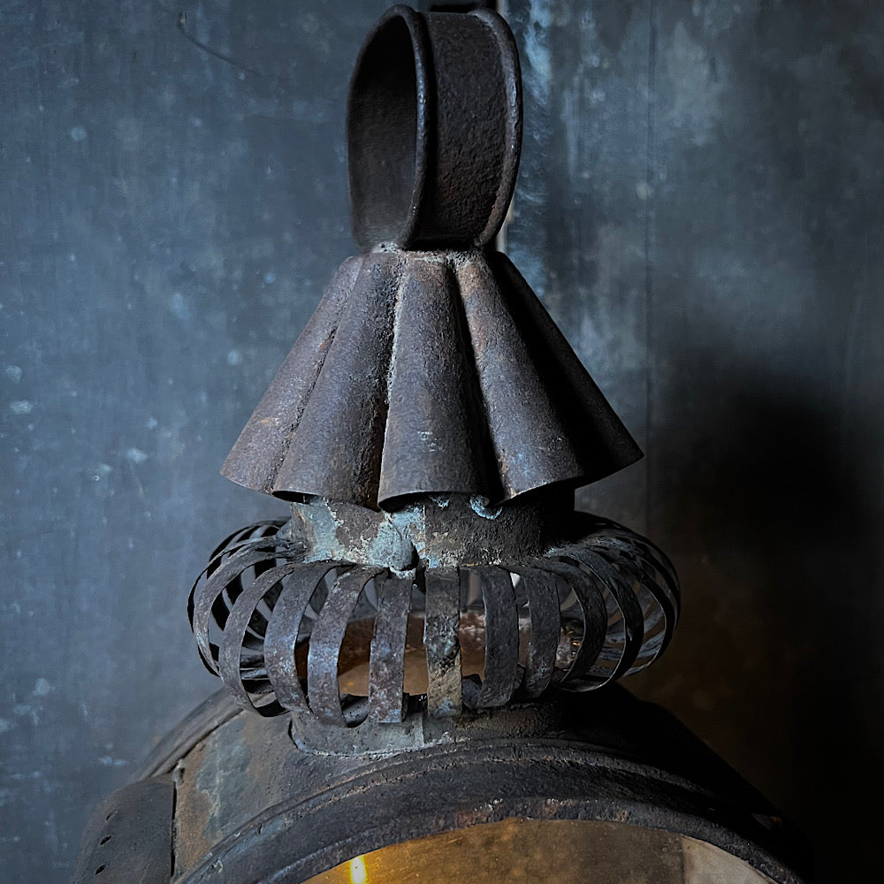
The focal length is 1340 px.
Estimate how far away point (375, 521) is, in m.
0.385
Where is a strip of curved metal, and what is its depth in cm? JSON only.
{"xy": [434, 130], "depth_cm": 37.0}
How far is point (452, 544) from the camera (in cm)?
38.3
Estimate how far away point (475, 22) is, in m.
0.381
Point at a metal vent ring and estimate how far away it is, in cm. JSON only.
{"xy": [430, 626], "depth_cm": 35.9}
